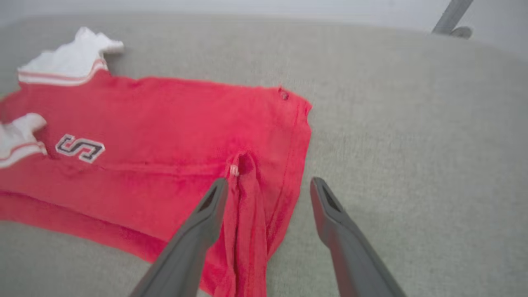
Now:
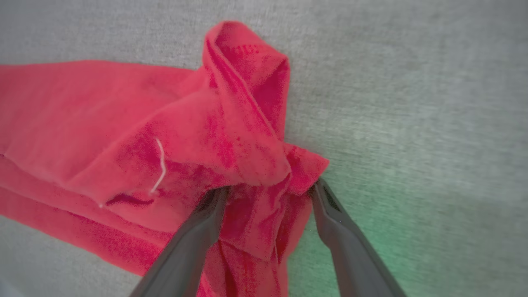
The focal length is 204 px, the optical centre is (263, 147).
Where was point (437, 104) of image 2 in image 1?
[344, 166]
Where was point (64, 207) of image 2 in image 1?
[122, 220]
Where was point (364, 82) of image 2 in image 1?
[311, 155]
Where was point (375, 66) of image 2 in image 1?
[316, 148]
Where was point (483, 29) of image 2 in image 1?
[363, 135]
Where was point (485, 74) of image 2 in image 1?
[365, 154]
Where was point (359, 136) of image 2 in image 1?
[310, 180]
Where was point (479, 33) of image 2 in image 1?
[361, 136]
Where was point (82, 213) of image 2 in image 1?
[137, 224]
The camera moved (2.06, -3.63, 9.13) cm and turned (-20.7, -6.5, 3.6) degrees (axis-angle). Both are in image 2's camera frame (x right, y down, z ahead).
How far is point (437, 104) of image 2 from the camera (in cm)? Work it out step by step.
Match in image 1: (344, 166)
Lens distortion: small
Corrected for the turn = (344, 166) rotated by (20.7, 6.5, -3.6) degrees = (375, 83)
Shift in x = 375 - 437 = -62 px
Pixels from centre = 375 - 263 = 112 px
Depth = (focal length · move right - pixels from centre · move ahead) / shift = (204 · 2.06 - 112 · 9.13) / (-62) = (420.24 - 1022.56) / (-62) = -602.32 / (-62) = 9.7 cm
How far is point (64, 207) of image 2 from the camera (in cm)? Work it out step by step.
Match in image 1: (122, 220)
Lens distortion: too large to triangulate
Estimated depth ≈ 12.6 cm
